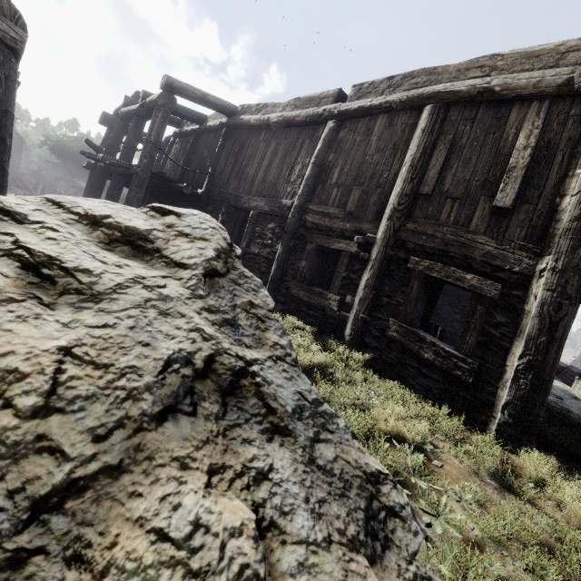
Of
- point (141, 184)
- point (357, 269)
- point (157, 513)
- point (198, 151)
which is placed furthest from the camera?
point (198, 151)

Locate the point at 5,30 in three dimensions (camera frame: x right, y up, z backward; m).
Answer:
(-3.93, 3.59, -4.01)

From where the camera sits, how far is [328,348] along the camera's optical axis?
5184mm

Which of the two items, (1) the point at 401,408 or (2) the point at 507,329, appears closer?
(1) the point at 401,408

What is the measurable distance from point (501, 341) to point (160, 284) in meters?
4.48

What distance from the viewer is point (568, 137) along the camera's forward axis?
3.91 meters

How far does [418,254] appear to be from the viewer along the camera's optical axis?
16.3 feet

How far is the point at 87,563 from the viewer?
534mm

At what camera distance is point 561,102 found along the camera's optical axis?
4.03m

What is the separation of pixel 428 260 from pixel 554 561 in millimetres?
3705

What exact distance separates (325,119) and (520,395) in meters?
6.74

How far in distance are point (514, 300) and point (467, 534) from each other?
306cm

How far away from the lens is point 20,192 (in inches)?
961

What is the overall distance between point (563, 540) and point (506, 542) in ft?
2.18

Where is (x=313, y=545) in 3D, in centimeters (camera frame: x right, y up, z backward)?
(6, -64, -73)

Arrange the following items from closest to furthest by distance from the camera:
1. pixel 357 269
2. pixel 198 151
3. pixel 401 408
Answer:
pixel 401 408, pixel 357 269, pixel 198 151

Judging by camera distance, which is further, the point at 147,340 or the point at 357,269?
the point at 357,269

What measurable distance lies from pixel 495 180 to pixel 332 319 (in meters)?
3.47

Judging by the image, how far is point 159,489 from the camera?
2.16ft

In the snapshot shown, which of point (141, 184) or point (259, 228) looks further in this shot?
point (141, 184)

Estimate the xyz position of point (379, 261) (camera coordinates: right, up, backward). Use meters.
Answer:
(1.63, 0.52, -5.29)

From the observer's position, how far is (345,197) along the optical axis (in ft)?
20.4

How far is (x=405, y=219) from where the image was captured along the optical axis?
5234 millimetres
